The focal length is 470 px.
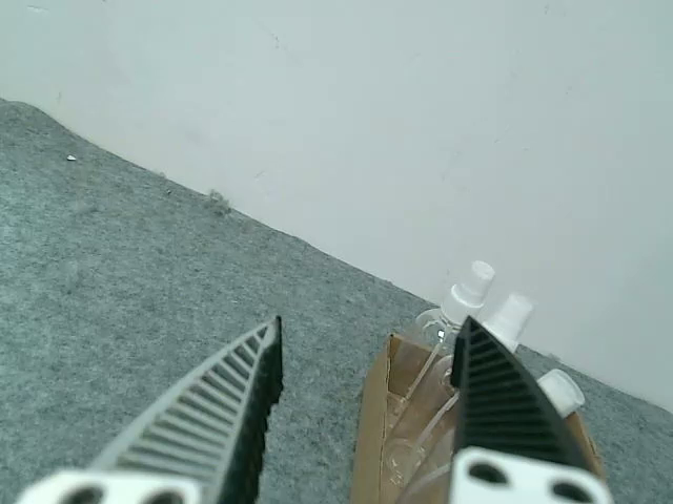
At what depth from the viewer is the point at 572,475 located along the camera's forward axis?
74mm

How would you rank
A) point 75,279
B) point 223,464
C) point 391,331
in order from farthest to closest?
point 391,331, point 75,279, point 223,464

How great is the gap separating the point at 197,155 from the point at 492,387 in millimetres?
603

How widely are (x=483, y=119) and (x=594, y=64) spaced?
115mm

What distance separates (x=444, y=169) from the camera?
0.56 metres

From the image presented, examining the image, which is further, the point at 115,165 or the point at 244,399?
the point at 115,165

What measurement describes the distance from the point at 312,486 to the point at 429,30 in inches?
17.68

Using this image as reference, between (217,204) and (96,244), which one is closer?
(96,244)

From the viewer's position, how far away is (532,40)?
0.48 meters

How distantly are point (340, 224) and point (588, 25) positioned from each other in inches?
13.39

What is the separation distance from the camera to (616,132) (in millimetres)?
493

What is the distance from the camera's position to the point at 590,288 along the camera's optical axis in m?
0.56

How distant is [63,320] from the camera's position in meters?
0.36

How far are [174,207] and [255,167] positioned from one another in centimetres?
11.8

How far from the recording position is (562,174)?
0.52 m

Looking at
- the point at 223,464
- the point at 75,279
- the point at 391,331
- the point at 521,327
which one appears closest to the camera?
the point at 223,464

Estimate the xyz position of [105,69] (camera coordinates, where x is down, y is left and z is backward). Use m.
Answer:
(-0.244, 0.301, -0.626)

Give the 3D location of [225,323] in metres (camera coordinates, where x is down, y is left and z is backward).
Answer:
(0.061, 0.097, -0.422)

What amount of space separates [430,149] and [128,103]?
1.324 feet

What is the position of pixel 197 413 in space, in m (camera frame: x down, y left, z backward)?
(0.030, 0.026, -0.090)

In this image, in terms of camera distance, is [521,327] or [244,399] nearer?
[244,399]

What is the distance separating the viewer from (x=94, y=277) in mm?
416

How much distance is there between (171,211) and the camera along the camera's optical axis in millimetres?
561
